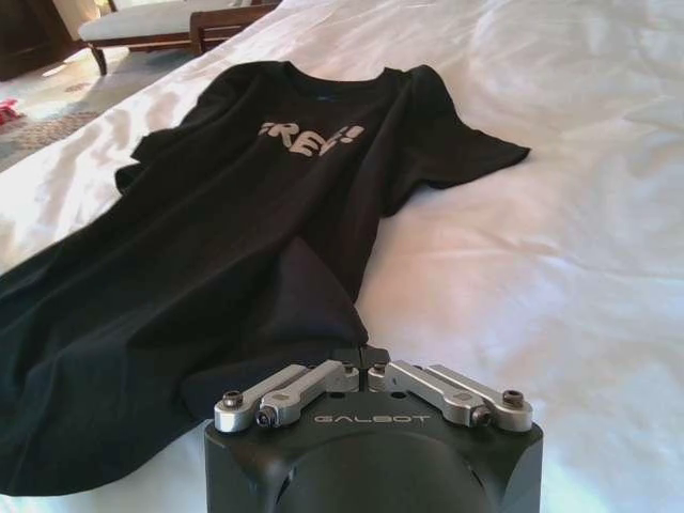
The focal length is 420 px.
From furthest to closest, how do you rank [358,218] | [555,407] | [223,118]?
[223,118] → [358,218] → [555,407]

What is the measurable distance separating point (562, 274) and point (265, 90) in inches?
20.50

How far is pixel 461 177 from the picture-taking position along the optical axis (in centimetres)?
43.1

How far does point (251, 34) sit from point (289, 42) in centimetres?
25.5

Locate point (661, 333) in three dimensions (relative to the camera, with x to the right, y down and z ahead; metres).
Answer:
(0.227, 0.052, 0.290)

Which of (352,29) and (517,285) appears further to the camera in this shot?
(352,29)

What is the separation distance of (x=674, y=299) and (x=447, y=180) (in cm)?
21.5

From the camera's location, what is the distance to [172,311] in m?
0.321

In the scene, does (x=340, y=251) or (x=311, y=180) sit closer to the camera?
(x=340, y=251)

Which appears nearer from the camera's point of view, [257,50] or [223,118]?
[223,118]

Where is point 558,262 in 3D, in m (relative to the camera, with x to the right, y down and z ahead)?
(0.181, 0.002, 0.339)

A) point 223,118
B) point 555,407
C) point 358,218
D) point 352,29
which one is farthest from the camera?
point 352,29

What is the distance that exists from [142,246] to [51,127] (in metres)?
2.982

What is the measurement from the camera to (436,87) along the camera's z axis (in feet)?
1.893

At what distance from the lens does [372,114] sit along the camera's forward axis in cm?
57.3

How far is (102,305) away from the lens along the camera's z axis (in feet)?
1.198

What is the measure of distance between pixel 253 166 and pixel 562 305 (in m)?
0.370

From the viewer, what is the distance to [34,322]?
35.6 cm

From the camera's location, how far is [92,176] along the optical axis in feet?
1.874

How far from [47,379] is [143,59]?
4255mm

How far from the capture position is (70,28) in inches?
170.58

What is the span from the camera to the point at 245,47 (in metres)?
1.023

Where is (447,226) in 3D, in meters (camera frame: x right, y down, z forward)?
(0.103, -0.032, 0.391)
